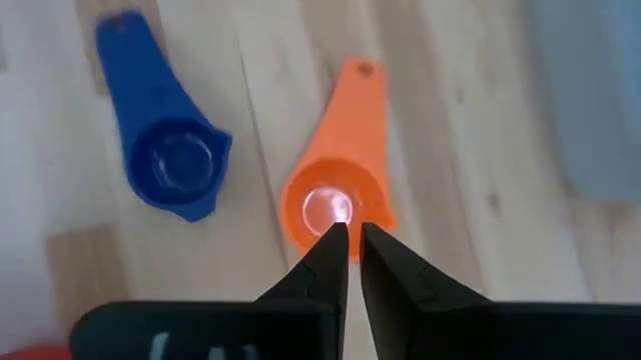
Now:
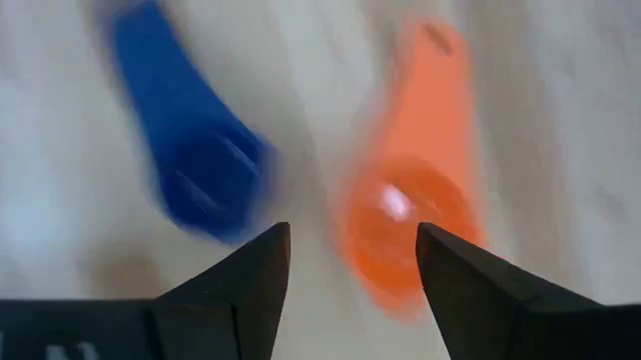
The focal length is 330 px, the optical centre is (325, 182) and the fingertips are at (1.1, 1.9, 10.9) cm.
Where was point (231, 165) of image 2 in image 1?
[195, 155]
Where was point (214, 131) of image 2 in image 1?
[183, 129]
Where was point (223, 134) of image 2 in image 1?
[191, 131]
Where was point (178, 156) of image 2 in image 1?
[150, 146]
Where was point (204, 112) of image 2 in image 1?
[176, 111]
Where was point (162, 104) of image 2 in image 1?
[141, 103]
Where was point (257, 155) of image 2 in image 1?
[217, 147]
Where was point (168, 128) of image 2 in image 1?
[143, 125]
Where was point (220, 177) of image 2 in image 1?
[184, 165]
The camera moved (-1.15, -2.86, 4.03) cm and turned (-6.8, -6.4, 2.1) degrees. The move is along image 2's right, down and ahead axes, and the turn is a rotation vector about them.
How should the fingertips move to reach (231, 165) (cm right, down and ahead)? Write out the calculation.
Match in image 1: (195, 155)
Lens distortion: small
Corrected for the turn = (195, 155) rotated by (6.8, 6.4, -2.1) degrees = (233, 121)
Parallax in y = 121 - 165 = -44 px
Pixels from centre = 121 - 182 = -61 px
Depth = (focal length * move down - pixels from centre * move ahead) / parallax = (330 * (-2.86) - (-61) * 4.03) / (-44) = (-943.8 - (-245.83)) / (-44) = -697.97 / (-44) = 15.9 cm
Right of the camera = (x - centre x) * depth / focal length = (231 - 325) * 15.9 / 330 = -4.5 cm
Down from the camera = (y - centre y) * depth / focal length = (165 - 182) * 15.9 / 330 = -0.8 cm
From the fingertips = (right, down, depth) - fingertips = (-4.5, -0.8, 15.9) - (1.1, 1.9, 10.9) = (-5.6, -2.7, 5.0) cm
Between the fingers? no
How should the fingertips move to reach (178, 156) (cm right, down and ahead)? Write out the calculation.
Match in image 1: (150, 146)
Lens distortion: small
Corrected for the turn = (150, 146) rotated by (6.8, 6.4, -2.1) degrees = (190, 114)
Parallax in y = 114 - 156 = -42 px
Pixels from centre = 114 - 182 = -68 px
Depth = (focal length * move down - pixels from centre * move ahead) / parallax = (330 * (-2.86) - (-68) * 4.03) / (-42) = (-943.8 - (-274.04)) / (-42) = -669.76 / (-42) = 15.9 cm
Right of the camera = (x - centre x) * depth / focal length = (178 - 325) * 15.9 / 330 = -7.1 cm
Down from the camera = (y - centre y) * depth / focal length = (156 - 182) * 15.9 / 330 = -1.3 cm
From the fingertips = (right, down, depth) - fingertips = (-7.1, -1.3, 15.9) - (1.1, 1.9, 10.9) = (-8.2, -3.2, 5.0) cm
Between the fingers? no
